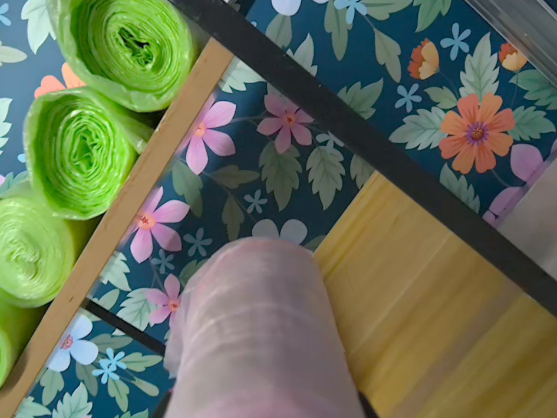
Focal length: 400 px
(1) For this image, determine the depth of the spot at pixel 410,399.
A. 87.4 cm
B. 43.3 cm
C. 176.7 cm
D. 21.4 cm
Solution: D. 21.4 cm
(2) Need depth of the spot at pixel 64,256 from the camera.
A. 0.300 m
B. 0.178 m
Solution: B. 0.178 m
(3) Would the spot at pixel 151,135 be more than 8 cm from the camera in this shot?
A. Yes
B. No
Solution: A. Yes
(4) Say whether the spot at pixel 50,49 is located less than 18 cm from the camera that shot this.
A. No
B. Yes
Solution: A. No
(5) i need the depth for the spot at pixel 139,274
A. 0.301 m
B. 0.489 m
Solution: B. 0.489 m
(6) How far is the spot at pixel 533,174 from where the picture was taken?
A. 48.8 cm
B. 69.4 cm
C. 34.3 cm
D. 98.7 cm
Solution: A. 48.8 cm
